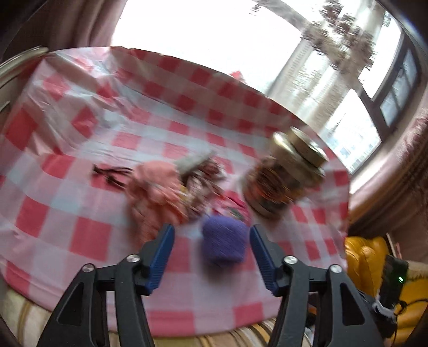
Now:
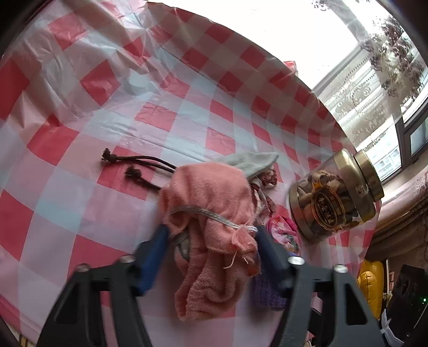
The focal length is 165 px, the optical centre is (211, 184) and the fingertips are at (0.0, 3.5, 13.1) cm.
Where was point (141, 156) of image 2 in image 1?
[117, 168]
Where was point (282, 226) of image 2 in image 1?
[227, 203]
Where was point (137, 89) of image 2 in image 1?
[110, 123]
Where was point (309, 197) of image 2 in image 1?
[254, 179]
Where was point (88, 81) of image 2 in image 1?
[76, 122]
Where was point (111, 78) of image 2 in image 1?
[92, 117]
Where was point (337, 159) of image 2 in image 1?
[270, 142]
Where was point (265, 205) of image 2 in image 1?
[210, 189]
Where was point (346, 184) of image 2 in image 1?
[277, 160]
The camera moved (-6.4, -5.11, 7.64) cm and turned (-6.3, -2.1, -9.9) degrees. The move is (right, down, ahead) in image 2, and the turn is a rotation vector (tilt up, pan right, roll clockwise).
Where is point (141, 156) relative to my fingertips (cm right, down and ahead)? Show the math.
In image 1: (117, 168)
Lens distortion: too large to triangulate
Estimated depth ≈ 17.1 cm
Right of the camera ≈ -7.7 cm
Down from the camera ≈ -3.0 cm
From the fingertips = (right, down, depth) - fingertips = (-7.7, -3.0, 17.1) - (0.0, 3.5, 13.1) = (-7.7, -6.5, 4.0) cm
Between the fingers? no
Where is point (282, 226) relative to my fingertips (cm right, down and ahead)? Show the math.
In image 1: (227, 203)
Lens distortion: too large to triangulate
Estimated depth ≈ 21.0 cm
Right of the camera ≈ 9.9 cm
Down from the camera ≈ 5.9 cm
From the fingertips = (right, down, depth) - fingertips = (9.9, 5.9, 21.0) - (0.0, 3.5, 13.1) = (9.9, 2.4, 7.9) cm
Between the fingers? no
